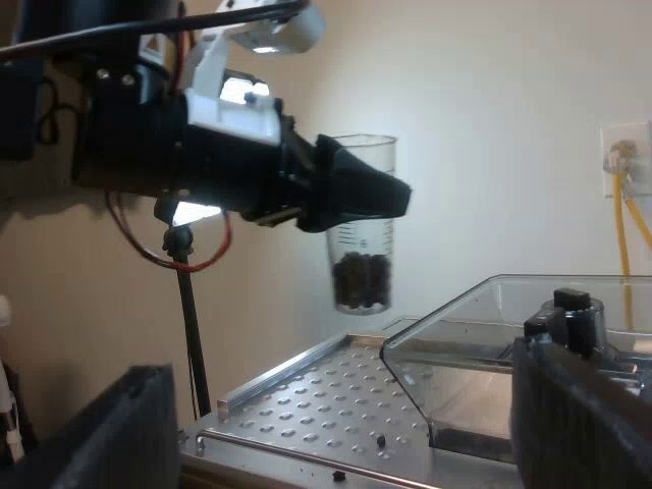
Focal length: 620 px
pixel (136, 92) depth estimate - 32 cm
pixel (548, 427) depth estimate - 10 cm
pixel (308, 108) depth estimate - 146 cm
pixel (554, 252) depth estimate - 113 cm
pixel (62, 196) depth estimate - 230 cm
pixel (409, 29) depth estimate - 126 cm
